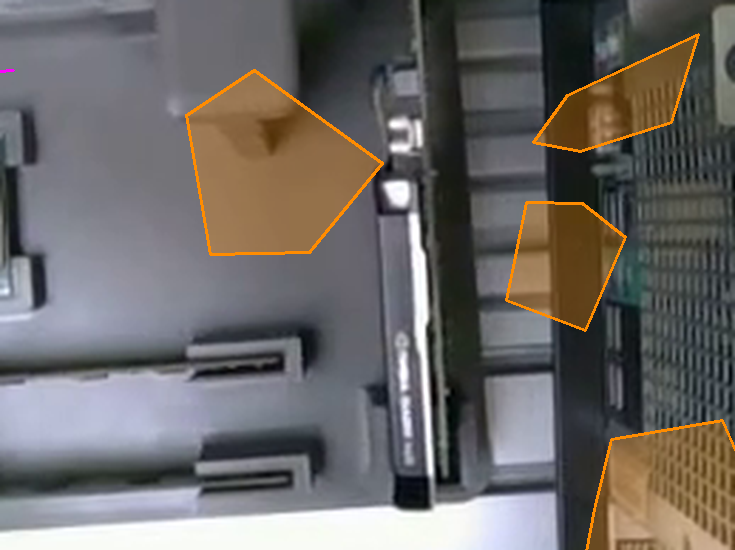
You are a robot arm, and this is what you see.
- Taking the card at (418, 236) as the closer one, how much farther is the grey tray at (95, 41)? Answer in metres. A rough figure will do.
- 0.07 m
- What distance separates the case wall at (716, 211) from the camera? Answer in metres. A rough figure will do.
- 0.26 m
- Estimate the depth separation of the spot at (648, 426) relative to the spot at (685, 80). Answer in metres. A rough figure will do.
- 0.04 m
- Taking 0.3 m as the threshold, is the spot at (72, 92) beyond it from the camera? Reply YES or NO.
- YES
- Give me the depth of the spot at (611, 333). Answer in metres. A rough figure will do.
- 0.36 m
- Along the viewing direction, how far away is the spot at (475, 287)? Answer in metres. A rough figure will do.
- 0.37 m
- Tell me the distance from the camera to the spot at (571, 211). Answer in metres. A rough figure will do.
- 0.36 m
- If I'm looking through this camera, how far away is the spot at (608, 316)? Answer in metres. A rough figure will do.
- 0.36 m
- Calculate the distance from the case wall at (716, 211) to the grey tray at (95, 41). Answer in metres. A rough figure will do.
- 0.21 m
